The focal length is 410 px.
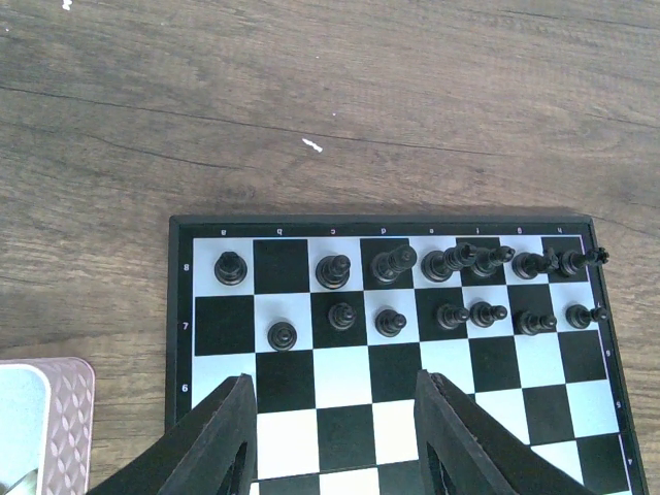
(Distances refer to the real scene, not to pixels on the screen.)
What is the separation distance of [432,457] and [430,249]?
0.181m

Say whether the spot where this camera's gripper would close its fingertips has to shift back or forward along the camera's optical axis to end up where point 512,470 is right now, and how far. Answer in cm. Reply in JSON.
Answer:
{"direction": "back", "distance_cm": 4.2}

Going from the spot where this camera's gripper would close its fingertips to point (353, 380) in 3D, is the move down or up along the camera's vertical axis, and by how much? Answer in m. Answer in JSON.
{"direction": "down", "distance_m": 0.037}

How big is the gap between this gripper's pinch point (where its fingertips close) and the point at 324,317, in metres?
0.134

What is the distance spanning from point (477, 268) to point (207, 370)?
169mm

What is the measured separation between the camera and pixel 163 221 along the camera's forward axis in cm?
24.1

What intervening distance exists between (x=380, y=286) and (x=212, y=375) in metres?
0.105

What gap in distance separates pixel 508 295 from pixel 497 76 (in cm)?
17.7

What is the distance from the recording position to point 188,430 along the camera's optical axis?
0.065 meters

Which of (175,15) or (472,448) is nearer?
(472,448)

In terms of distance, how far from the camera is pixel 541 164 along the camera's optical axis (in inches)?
12.00

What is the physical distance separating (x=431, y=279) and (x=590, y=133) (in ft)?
0.656

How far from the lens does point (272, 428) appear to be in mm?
211

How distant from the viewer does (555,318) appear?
0.775 feet

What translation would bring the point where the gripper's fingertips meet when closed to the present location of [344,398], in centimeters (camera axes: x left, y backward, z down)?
(-0.5, -12.6, 4.6)

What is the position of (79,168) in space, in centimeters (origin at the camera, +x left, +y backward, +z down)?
(15.1, -23.8, -4.9)

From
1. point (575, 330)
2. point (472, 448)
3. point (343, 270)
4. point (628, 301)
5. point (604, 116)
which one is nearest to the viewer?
point (472, 448)

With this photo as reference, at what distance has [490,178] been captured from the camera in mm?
292

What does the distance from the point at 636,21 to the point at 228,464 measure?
1.570ft

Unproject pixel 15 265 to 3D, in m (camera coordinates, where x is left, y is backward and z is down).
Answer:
(0.175, -0.219, 0.008)

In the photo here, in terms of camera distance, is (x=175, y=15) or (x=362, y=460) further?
(x=175, y=15)

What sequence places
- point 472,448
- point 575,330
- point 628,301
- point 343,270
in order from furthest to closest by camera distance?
point 628,301
point 575,330
point 343,270
point 472,448

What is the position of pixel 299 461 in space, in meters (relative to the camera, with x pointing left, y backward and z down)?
(0.018, -0.210, 0.110)

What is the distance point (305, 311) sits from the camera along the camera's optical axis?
228mm

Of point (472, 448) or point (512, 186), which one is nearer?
point (472, 448)

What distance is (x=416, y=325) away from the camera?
0.239m

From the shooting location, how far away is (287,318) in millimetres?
226
